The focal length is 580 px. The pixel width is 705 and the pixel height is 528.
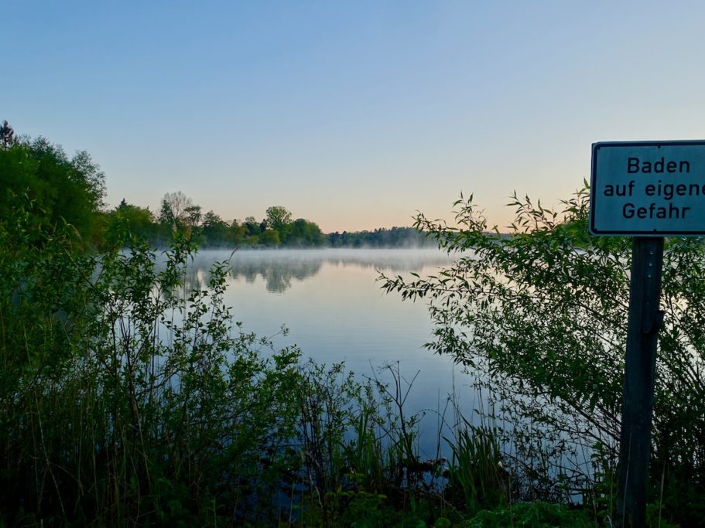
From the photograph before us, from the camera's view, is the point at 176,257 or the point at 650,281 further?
the point at 176,257

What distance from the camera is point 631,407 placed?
3202mm

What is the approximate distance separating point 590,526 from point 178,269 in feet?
12.2

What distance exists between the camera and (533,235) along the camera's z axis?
16.2 ft

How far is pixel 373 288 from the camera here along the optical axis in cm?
3645

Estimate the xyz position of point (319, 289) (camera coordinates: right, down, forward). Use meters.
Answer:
(-2.00, 1.58, 35.87)

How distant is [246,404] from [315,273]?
159 feet

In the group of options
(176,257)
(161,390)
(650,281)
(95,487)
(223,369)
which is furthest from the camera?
(223,369)

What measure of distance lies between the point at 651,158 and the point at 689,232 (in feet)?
1.41

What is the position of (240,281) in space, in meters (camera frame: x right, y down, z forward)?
(-7.92, 1.26, 41.09)

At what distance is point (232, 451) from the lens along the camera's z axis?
5.40 metres

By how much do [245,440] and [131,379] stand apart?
1.57 meters

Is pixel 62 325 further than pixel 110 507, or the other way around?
pixel 62 325

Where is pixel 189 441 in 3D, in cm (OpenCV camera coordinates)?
(-141, 154, 505)

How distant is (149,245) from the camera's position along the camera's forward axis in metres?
4.84

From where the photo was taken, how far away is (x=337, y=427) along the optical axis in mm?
6321

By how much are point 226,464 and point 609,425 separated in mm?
3584

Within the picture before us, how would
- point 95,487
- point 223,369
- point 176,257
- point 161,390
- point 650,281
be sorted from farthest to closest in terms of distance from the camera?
point 223,369 > point 161,390 > point 176,257 > point 95,487 > point 650,281

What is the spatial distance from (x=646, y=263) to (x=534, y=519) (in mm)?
1569

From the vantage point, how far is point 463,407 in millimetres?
9500

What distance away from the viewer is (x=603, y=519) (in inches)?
149

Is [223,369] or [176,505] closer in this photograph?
[176,505]

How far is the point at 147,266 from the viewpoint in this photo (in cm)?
494
